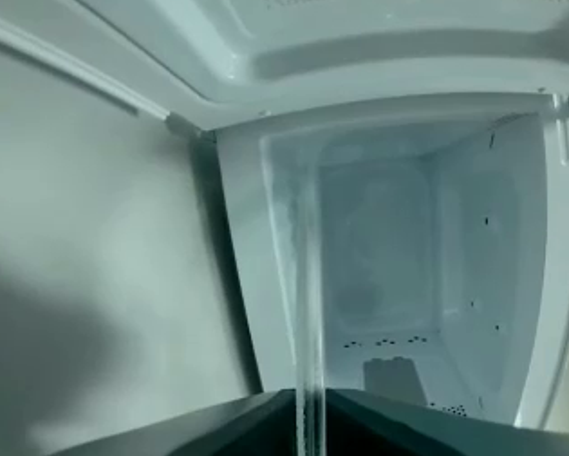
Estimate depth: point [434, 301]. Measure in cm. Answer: 38.6 centimetres
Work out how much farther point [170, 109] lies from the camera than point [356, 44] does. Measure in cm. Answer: 2.5 centimetres
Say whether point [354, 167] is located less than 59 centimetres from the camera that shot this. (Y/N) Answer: Y
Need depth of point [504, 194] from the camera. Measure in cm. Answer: 18.4 centimetres
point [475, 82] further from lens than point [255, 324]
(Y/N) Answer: N
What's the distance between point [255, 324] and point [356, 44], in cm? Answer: 17.0 centimetres
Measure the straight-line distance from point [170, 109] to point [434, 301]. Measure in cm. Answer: 42.9 centimetres
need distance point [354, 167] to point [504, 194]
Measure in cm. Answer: 23.0 centimetres
